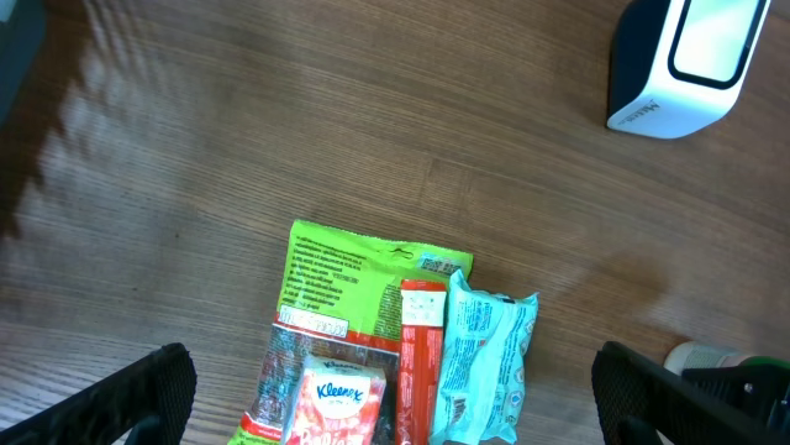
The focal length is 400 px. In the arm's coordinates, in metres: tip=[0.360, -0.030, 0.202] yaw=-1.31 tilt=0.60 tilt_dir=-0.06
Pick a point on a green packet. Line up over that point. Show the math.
Green packet: pixel (347, 267)
Spot straight below the gripper: (335, 300)
Gap right in the picture ≈ 0.008 m
Gap up in the picture ≈ 0.023 m
Picture right, in the arm's axes = (cos(yaw), sin(yaw)) = (cos(-1.31), sin(-1.31)) = (0.258, -0.966)
Picture up, in the arm's axes = (-sin(yaw), cos(yaw)) = (0.966, 0.258)
Move = gap right × picture right + gap up × picture up = 0.008 × (0.258, -0.966) + 0.023 × (0.966, 0.258) = (0.024, -0.002) m
Target = tip + move = (0.360, -0.030) + (0.024, -0.002) = (0.384, -0.032) m
Length of the move = √(0.024² + (-0.002)²) = 0.024 m
Lined up already (within 0.02 m)? 0.024 ≥ 0.02, so no
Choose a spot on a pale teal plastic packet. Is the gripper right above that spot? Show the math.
Pale teal plastic packet: pixel (489, 319)
Spot straight below the gripper: (335, 300)
Gap right in the picture ≈ 0.109 m
Gap up in the picture ≈ -0.014 m
Picture right, in the arm's axes = (cos(yaw), sin(yaw)) = (cos(-1.31), sin(-1.31)) = (0.258, -0.966)
Picture up, in the arm's axes = (-sin(yaw), cos(yaw)) = (0.966, 0.258)
Move = gap right × picture right + gap up × picture up = 0.109 × (0.258, -0.966) + (-0.014) × (0.966, 0.258) = (0.015, -0.109) m
Target = tip + move = (0.360, -0.030) + (0.015, -0.109) = (0.375, -0.139) m
Length of the move = √(0.015² + (-0.109)²) = 0.110 m
Lined up (within 0.02 m)? 0.110 ≥ 0.02, so no
